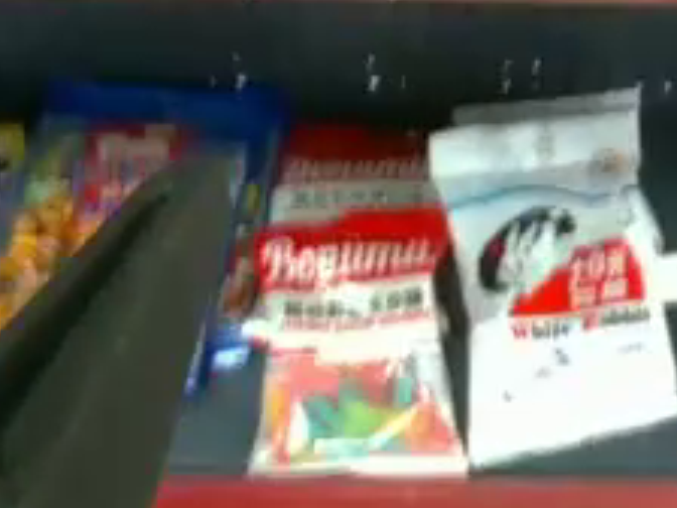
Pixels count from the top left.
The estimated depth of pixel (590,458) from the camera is 23 inches.
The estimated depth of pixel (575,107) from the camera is 28 inches.
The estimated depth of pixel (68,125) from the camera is 29 inches.
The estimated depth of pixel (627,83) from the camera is 28 inches.
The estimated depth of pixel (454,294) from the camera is 25 inches.
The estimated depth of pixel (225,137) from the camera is 28 inches.
